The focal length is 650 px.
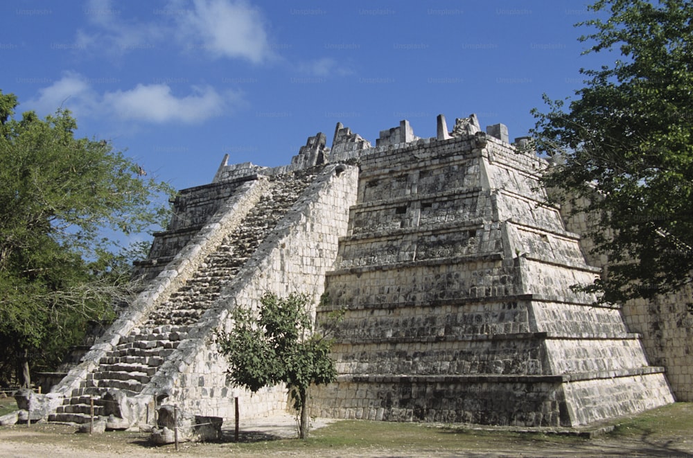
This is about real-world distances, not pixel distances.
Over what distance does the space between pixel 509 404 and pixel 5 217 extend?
44.5 ft

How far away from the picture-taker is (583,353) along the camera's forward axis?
46.6 ft

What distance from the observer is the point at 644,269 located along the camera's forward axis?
12.0 m

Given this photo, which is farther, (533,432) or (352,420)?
(352,420)

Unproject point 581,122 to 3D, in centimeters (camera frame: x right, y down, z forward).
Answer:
(490, -222, 1363)

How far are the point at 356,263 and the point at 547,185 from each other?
5.87m

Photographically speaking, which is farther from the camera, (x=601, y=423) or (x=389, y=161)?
(x=389, y=161)

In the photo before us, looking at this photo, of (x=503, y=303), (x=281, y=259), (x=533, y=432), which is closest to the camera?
(x=533, y=432)

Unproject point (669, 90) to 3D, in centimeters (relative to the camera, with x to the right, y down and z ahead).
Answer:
(540, -231, 1093)

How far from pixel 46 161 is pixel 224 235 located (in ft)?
17.4

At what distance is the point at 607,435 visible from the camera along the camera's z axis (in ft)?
39.2

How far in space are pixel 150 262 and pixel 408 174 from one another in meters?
9.16

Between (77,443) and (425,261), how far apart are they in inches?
335

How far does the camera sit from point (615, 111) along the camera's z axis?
1302cm

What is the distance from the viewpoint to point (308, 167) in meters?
21.9

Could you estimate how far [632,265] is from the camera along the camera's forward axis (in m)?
12.3

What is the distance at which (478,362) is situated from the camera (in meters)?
13.9

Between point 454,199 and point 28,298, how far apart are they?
11309mm

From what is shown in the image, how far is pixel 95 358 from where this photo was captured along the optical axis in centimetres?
1577

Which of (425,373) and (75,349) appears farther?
(75,349)

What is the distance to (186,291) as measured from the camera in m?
17.6

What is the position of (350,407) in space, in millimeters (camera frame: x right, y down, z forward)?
(87, 4103, 15016)

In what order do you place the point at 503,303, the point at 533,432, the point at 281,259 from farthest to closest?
the point at 281,259 > the point at 503,303 > the point at 533,432
